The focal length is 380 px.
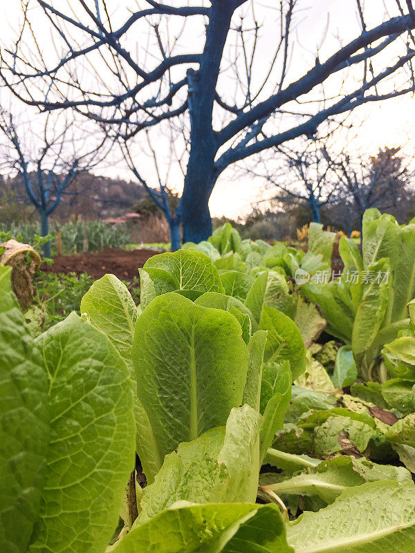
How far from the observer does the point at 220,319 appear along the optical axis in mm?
422

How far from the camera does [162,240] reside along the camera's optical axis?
61.5ft

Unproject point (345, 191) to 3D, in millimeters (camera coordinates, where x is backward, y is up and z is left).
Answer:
(-11312, 2532, -4123)

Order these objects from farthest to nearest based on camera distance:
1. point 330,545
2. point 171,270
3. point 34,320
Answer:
point 34,320, point 171,270, point 330,545

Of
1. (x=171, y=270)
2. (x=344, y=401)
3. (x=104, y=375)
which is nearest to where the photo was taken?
(x=104, y=375)

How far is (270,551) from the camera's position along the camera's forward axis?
1.04 ft

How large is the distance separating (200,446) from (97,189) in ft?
82.5

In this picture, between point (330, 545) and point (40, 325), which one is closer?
point (330, 545)

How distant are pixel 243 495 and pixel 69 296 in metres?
2.21

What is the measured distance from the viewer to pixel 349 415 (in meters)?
0.84

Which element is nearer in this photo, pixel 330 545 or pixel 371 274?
pixel 330 545

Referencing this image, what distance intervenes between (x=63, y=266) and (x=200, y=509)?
609 cm

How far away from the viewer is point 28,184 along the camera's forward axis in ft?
31.5

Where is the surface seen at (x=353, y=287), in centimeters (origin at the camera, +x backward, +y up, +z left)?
(-141, -4, -54)

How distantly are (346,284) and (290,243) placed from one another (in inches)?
458

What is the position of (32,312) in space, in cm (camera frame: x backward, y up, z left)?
(-125, -12, 58)

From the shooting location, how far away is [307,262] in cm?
185

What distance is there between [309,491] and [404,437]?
1.00ft

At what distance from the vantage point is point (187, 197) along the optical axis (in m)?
6.91

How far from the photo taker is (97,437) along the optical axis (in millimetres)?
287

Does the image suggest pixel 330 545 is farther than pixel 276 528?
Yes

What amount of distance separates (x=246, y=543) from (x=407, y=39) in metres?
5.89

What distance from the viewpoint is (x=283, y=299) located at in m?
1.30
